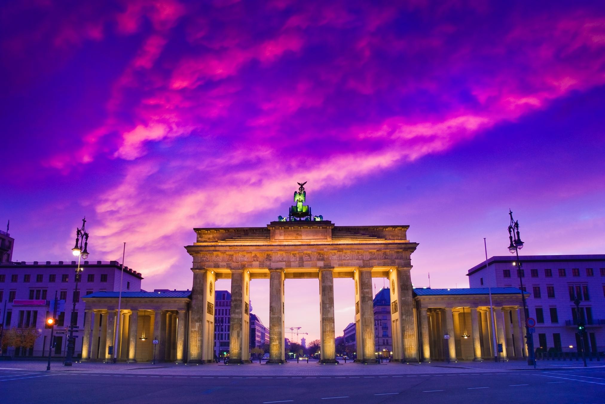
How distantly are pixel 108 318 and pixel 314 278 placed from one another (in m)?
33.0

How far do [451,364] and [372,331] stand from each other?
13.3 metres

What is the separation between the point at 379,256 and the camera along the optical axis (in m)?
68.9

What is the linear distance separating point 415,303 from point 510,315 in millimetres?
17225

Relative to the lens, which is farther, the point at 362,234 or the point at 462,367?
the point at 362,234

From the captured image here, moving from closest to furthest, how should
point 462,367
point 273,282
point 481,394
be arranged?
point 481,394 < point 462,367 < point 273,282

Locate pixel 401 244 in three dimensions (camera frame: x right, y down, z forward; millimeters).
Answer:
(14825, 6331, 68250)

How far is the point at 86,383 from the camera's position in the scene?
24.8m

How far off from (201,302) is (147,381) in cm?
4090

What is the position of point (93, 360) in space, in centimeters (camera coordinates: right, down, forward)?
(-3097, 2341, 6788)

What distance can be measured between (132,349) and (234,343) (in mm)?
15148

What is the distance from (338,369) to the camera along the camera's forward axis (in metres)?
45.9

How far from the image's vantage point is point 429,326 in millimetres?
77062

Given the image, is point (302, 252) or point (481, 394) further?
point (302, 252)

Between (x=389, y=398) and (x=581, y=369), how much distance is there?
3090 cm

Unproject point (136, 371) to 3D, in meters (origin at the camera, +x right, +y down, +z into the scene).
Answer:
(-14.96, 15.19, 41.16)

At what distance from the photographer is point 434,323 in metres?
75.7

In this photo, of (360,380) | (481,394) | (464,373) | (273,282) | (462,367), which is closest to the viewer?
(481,394)

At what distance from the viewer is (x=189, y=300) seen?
229 feet

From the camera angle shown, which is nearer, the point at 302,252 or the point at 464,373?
the point at 464,373

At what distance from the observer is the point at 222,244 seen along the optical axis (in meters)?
69.5

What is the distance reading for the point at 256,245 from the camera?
69.0 m

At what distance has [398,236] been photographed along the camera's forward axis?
71.0m
